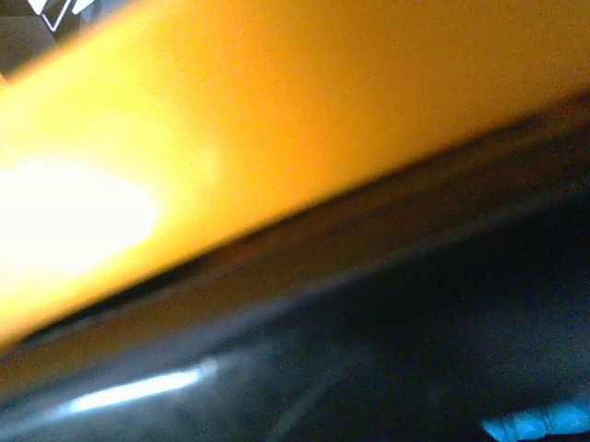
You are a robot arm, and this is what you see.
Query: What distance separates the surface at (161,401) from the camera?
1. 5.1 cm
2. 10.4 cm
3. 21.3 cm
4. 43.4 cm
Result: 1
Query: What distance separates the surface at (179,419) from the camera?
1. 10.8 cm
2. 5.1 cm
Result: 2
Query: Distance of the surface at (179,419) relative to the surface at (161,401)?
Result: 0.4 cm.
